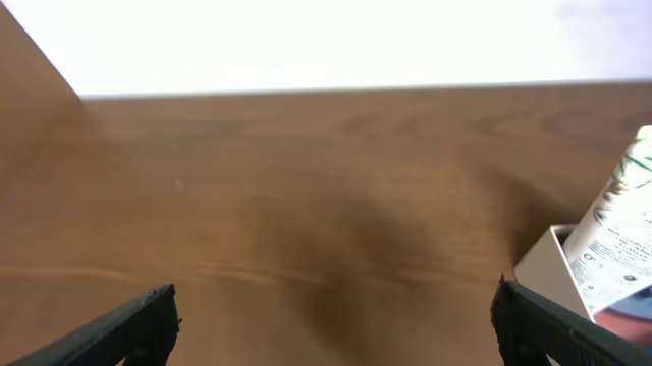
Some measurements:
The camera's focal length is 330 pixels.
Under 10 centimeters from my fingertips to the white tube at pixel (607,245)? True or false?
False
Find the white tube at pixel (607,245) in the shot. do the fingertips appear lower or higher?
Lower
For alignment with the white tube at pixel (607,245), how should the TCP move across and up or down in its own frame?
19.7 centimeters right; 6.9 centimeters down
